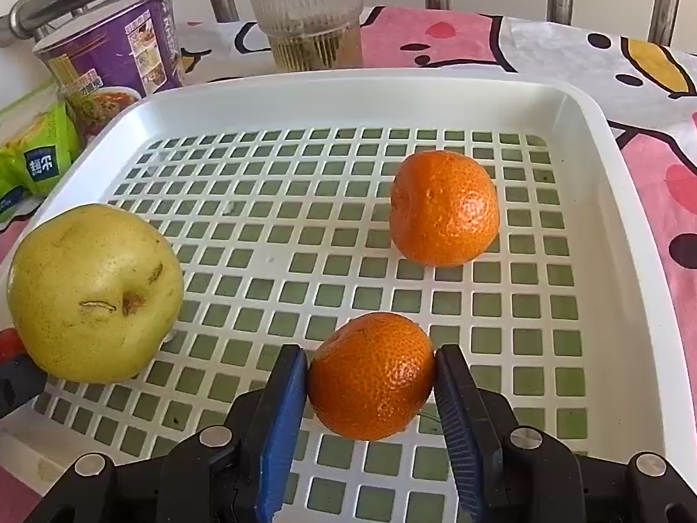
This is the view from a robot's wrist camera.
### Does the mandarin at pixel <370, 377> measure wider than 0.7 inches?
Yes

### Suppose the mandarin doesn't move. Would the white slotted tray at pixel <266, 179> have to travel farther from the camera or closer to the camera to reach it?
Closer

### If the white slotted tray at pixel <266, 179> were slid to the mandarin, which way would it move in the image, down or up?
Down

